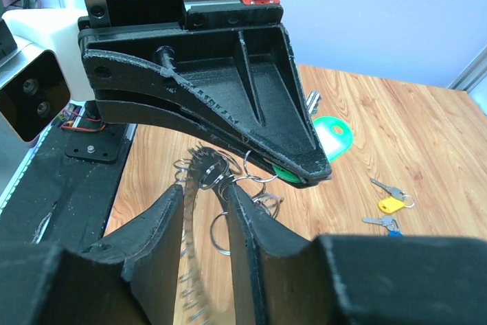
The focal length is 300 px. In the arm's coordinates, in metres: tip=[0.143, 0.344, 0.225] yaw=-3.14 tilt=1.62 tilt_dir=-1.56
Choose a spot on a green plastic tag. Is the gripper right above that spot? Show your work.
Green plastic tag: at (334, 130)
Going straight down, the gripper lands at: (167, 311)
Offset right in the picture: about 0.064 m
Offset up in the picture: about 0.021 m
Picture right, in the arm's axes = (cos(yaw), sin(yaw)) = (cos(-3.14), sin(-3.14)) = (-1.000, -0.002)
Picture up, in the arm's axes = (-sin(yaw), cos(yaw)) = (0.002, -1.000)
Move = offset right * picture right + offset up * picture up = 0.064 * (-1.000, -0.002) + 0.021 * (0.002, -1.000) = (-0.064, -0.021) m
Goal = tip + move = (0.143, 0.344) + (-0.064, -0.021) = (0.079, 0.323) m
Length of the move = sqrt((-0.064)^2 + (-0.021)^2) = 0.067 m
Lined up (within 0.02 m)? 0.067 >= 0.02, so no
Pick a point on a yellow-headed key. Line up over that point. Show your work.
Yellow-headed key: at (388, 204)
Going straight down, the gripper lands at: (167, 311)
Offset right in the picture: about 0.306 m
Offset up in the picture: about 0.154 m
Picture right, in the arm's axes = (cos(yaw), sin(yaw)) = (cos(-3.14), sin(-3.14)) = (-1.000, -0.002)
Picture up, in the arm's axes = (-sin(yaw), cos(yaw)) = (0.002, -1.000)
Move = offset right * picture right + offset up * picture up = 0.306 * (-1.000, -0.002) + 0.154 * (0.002, -1.000) = (-0.306, -0.155) m
Goal = tip + move = (0.143, 0.344) + (-0.306, -0.155) = (-0.163, 0.189) m
Length of the move = sqrt((-0.306)^2 + (-0.155)^2) = 0.343 m
Already lined up (within 0.02 m)? 0.343 >= 0.02, so no
